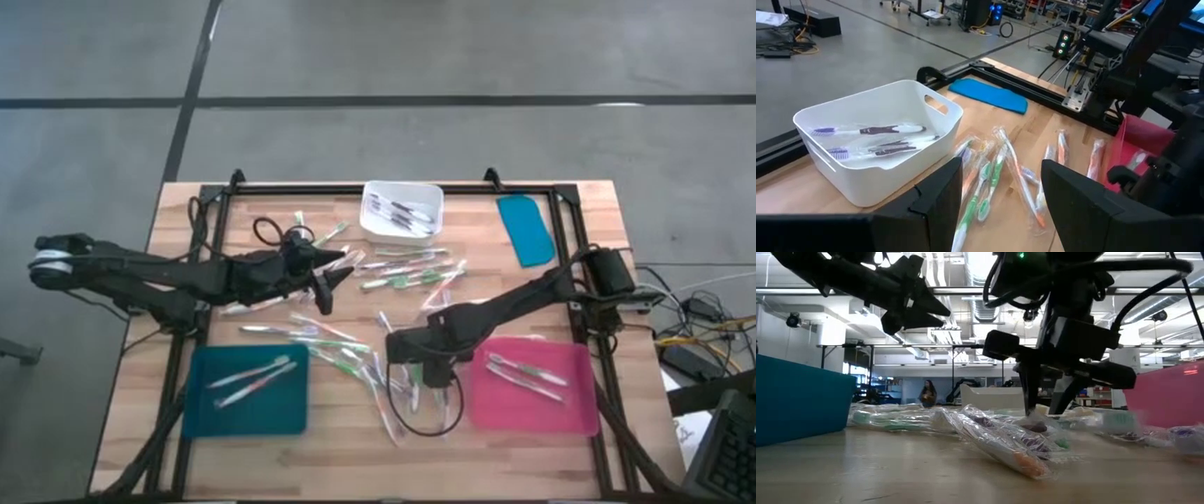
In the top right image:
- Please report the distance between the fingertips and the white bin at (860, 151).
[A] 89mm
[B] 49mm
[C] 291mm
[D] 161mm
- [C]
